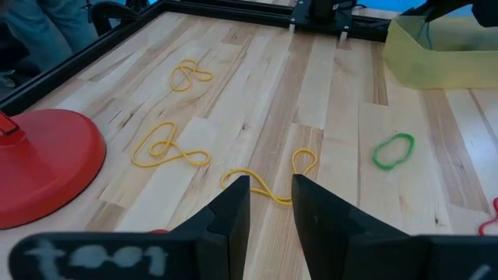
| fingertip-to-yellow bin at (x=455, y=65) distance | 0.43 meters |
